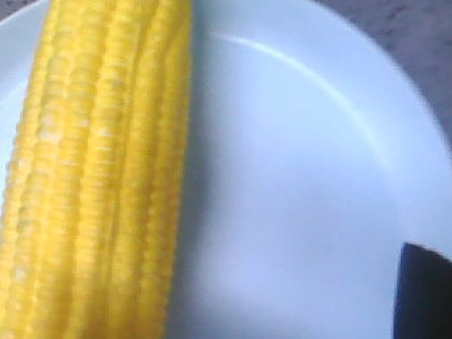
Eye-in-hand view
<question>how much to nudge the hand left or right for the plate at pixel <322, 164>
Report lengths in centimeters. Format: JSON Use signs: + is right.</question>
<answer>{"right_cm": 4.3}</answer>
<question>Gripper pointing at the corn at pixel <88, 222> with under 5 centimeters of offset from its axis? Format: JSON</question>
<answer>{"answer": true}</answer>
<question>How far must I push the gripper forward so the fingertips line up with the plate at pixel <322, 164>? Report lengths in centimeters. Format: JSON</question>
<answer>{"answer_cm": 9.6}</answer>
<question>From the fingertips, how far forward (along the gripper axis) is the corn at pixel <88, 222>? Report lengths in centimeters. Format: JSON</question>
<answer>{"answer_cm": 4.5}</answer>
